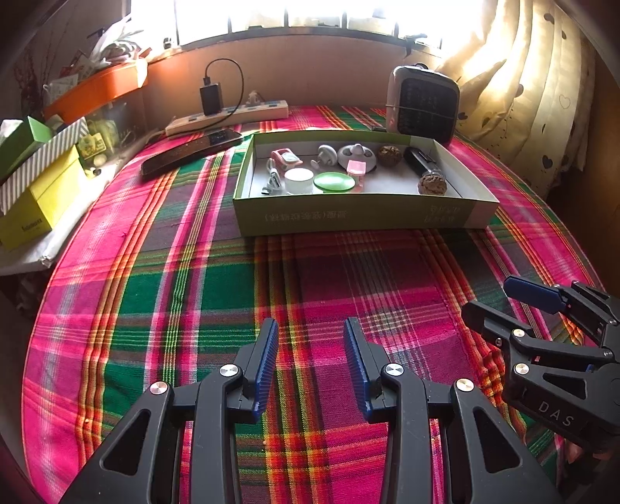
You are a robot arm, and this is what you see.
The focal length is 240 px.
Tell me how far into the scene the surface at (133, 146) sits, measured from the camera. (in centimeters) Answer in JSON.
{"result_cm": 39.7}
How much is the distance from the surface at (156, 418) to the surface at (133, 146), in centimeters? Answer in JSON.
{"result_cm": 60.1}
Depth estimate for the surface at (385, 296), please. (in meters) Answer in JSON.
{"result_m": 0.151}
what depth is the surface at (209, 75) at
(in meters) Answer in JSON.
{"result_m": 0.417}
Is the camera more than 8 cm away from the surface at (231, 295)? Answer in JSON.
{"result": true}
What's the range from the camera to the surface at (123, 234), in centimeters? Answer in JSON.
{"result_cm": 19.2}
